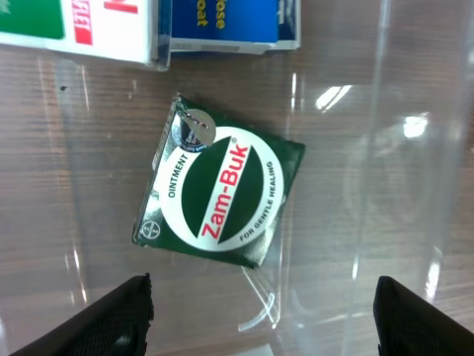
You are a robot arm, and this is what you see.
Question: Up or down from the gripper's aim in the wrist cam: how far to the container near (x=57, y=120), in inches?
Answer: 1.3 up

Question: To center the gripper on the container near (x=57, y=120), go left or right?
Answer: left

